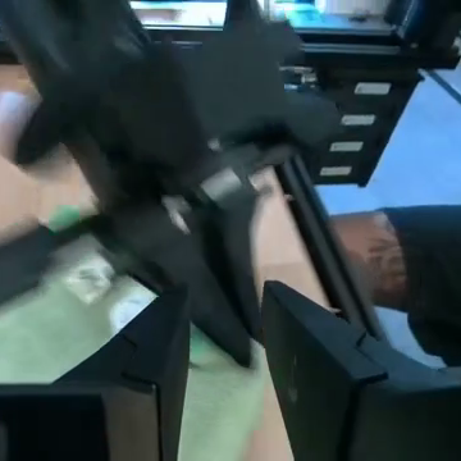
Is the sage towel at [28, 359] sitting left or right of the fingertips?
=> left
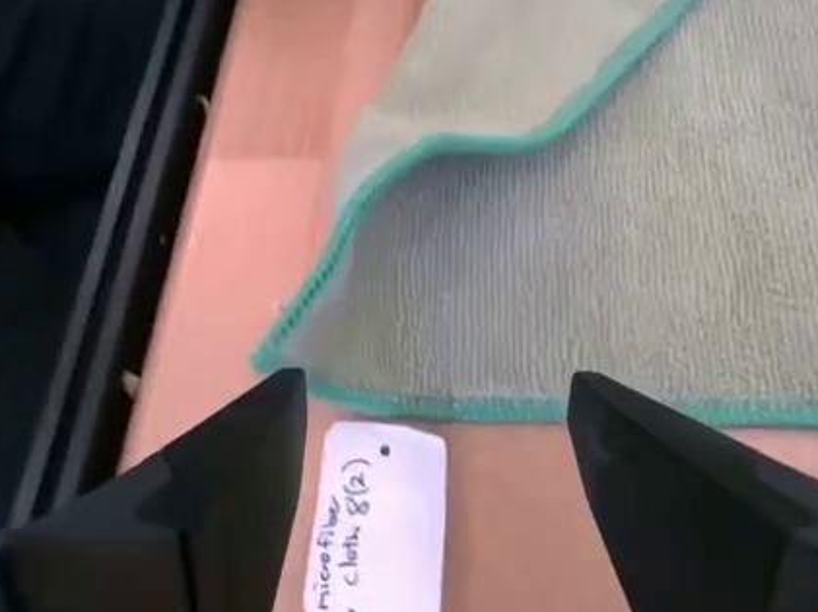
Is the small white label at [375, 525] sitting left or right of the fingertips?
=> left
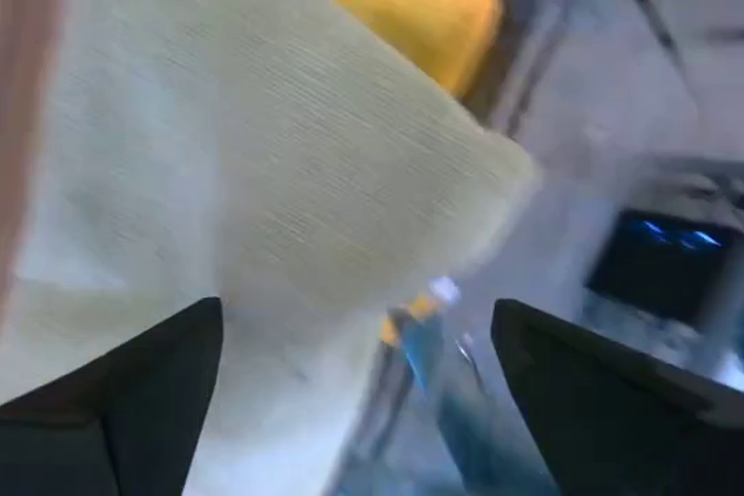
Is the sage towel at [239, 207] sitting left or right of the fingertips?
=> left
